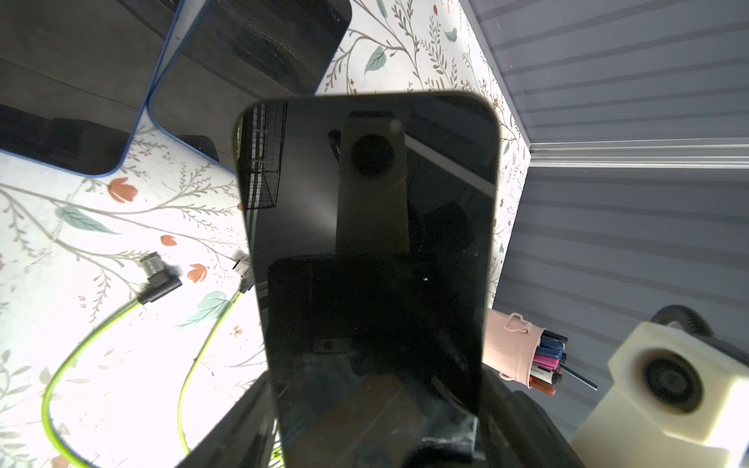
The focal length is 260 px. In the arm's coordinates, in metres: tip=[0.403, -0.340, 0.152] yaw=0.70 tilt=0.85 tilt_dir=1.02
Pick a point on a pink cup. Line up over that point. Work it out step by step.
Pink cup: pixel (511, 334)
Going straight down, the gripper lands at: (235, 282)
Offset right in the image ≈ 0.364 m
Offset up in the image ≈ -0.173 m
Image right, in the arm's axes = (cos(yaw), sin(yaw)) = (cos(0.70), sin(0.70)) = (0.765, 0.644)
Image up, in the arm's axes = (-sin(yaw), cos(yaw)) = (-0.644, 0.765)
Move = offset right * image right + offset up * image up = 0.364 * (0.765, 0.644) + (-0.173) * (-0.644, 0.765) = (0.390, 0.102) m
Target = tip + move = (0.403, -0.340) + (0.390, 0.102) = (0.793, -0.238) m
Length of the move = sqrt(0.390^2 + 0.102^2) = 0.403 m
Lined up already (within 0.02 m)? 0.403 >= 0.02, so no
